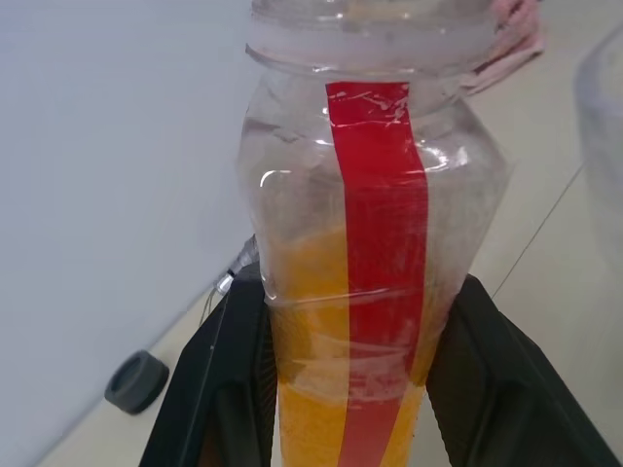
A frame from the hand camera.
[request] Which one is deeper in the image, the spot at pixel (314, 291) or point (136, 354)?
[reply] Point (136, 354).
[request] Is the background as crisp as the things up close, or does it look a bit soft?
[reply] The background looks a bit soft and blurry.
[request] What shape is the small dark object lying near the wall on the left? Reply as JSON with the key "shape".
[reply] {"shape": "short cylinder"}
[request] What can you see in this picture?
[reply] A clear container with orange contents and a red strip sits between dark gripper fingers, with a small dark round object, a pink cloth and part of another clear object around it on a pale surface.
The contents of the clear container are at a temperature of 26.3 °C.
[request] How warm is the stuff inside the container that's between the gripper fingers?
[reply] 26.3 °C
[request] Compared with point (407, 393), is point (64, 443) farther from the camera?
[reply] Yes.
